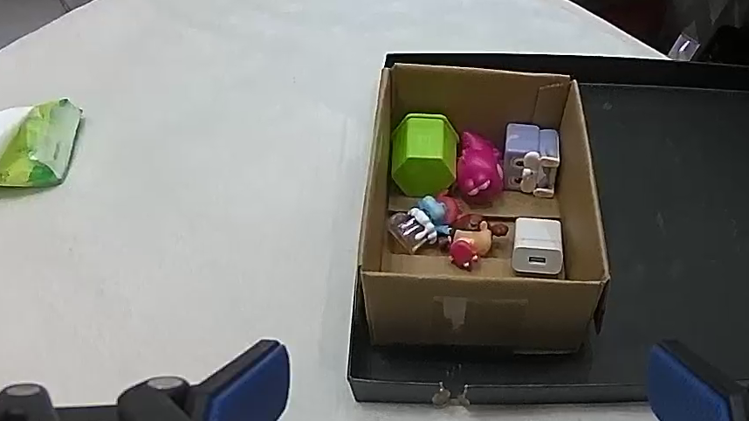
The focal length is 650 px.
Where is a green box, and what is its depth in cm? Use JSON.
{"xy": [426, 142], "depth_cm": 49.8}
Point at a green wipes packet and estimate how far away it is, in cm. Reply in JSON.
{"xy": [24, 146], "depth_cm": 51.1}
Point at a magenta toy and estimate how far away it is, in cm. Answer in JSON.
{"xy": [479, 162], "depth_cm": 50.5}
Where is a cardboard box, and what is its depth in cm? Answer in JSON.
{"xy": [422, 300], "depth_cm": 38.5}
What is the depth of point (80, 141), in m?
0.57
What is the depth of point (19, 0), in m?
1.59
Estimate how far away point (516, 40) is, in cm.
69.4
